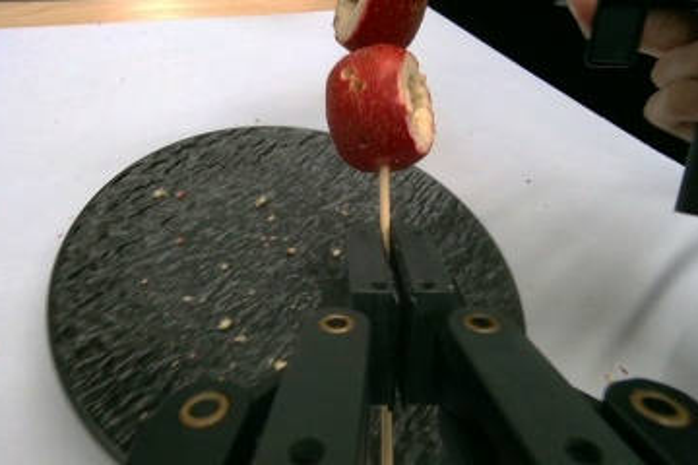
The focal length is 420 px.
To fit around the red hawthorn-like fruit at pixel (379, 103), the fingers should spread 22 millimetres.
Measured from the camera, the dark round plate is 200 millimetres away.
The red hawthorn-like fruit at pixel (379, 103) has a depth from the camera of 83 millimetres.
